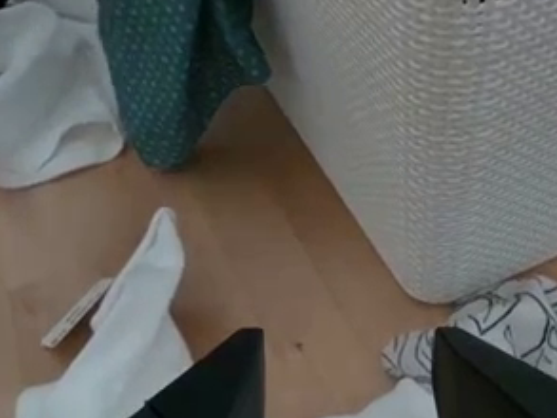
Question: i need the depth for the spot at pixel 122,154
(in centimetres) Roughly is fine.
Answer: 45 centimetres.

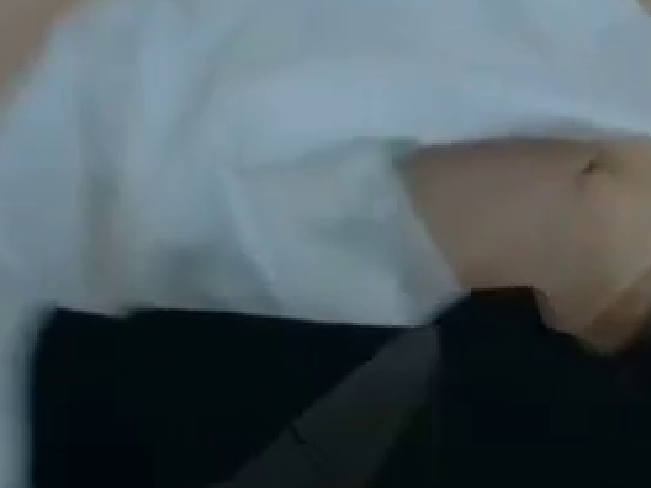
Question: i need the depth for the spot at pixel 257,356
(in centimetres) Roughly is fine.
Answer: 21 centimetres.

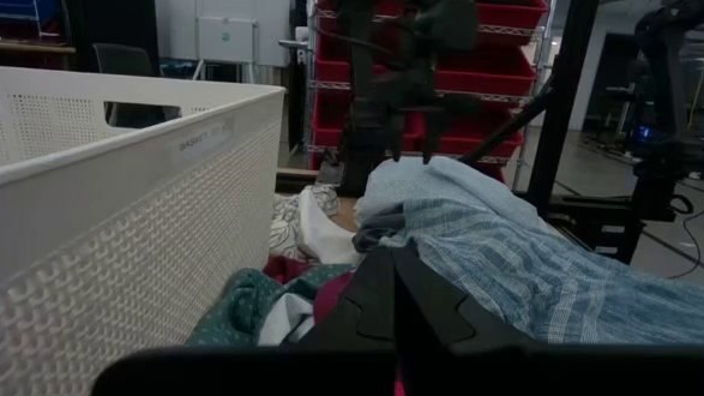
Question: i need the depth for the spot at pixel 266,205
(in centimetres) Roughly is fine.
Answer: 35 centimetres.

